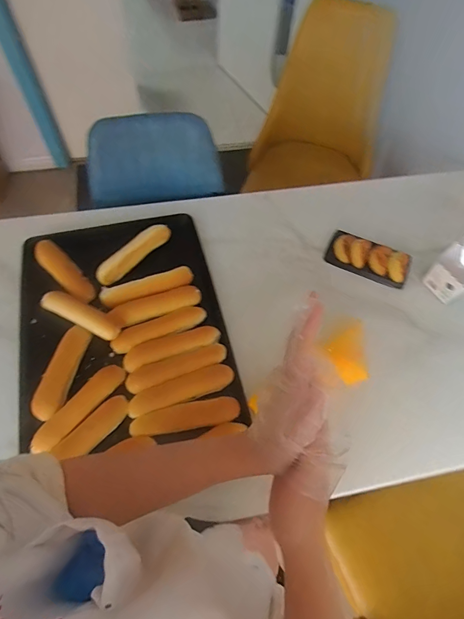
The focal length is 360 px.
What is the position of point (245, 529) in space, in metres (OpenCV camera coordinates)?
(0.022, 0.363, 0.587)

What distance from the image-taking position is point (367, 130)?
1.37 metres

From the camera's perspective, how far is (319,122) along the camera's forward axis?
4.412 ft

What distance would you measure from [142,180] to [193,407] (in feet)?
1.84

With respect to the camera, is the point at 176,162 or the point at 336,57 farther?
the point at 336,57

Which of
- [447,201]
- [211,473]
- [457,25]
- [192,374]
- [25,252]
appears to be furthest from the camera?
[457,25]

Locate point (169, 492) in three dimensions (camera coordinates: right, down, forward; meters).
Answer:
(-0.056, 0.165, 0.320)

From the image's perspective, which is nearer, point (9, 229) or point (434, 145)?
point (9, 229)

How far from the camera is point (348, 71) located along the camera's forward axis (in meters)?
1.25

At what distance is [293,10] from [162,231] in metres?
1.48

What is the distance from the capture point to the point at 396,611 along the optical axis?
0.77m

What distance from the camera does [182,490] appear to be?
32.1cm

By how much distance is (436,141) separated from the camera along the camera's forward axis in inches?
60.86

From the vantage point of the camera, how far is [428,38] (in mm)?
1533

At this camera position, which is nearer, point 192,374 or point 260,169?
point 192,374

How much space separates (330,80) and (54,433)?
138.5 cm

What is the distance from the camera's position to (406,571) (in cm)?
80.5

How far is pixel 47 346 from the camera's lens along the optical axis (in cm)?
71.7

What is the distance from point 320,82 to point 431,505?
1.35 meters

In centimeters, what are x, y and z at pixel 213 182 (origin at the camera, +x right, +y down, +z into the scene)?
(-5.0, -33.5, 93.7)

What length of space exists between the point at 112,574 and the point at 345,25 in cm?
151.4

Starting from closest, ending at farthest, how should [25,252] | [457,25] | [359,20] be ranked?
[25,252] < [359,20] < [457,25]

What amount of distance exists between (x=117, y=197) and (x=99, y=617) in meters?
0.84
